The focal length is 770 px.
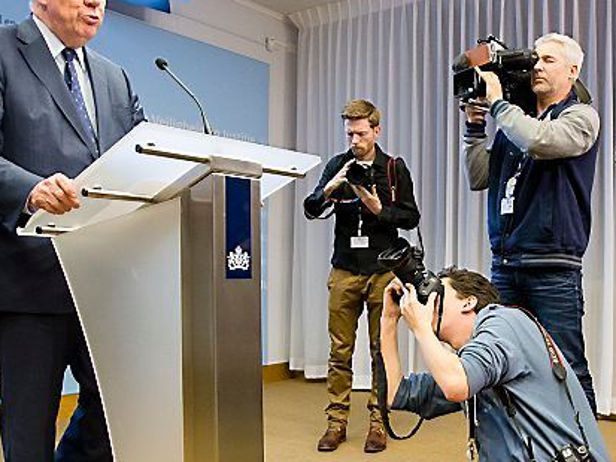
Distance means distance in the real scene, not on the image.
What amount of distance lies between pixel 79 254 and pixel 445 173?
12.5 feet

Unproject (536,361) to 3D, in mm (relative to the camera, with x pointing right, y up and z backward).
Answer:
(562, -321, -1845)

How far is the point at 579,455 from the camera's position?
67.4 inches

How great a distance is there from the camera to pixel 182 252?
150 centimetres

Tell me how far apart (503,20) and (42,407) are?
395cm

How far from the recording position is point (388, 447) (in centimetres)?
356

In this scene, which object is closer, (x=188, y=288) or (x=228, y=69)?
(x=188, y=288)

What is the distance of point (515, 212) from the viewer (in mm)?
2613

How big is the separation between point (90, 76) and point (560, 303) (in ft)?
5.15

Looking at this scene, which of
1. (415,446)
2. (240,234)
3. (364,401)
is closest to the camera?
(240,234)

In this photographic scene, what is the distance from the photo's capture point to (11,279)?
183 cm

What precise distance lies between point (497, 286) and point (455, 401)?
37.5 inches

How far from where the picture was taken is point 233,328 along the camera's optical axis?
1521 millimetres

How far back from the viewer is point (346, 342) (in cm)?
386

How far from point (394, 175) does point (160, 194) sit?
251 cm

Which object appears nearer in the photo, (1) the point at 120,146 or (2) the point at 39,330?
(1) the point at 120,146

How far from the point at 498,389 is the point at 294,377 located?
4059mm

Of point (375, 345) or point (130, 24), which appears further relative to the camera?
point (130, 24)

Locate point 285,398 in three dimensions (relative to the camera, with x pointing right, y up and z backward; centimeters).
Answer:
(-14, -108, -492)

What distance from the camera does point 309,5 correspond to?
5829 mm

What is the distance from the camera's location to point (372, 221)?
386 cm

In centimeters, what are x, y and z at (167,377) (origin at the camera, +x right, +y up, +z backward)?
(-27, -28, -150)

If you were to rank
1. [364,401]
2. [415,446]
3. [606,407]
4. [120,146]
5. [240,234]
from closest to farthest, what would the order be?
[120,146], [240,234], [415,446], [606,407], [364,401]
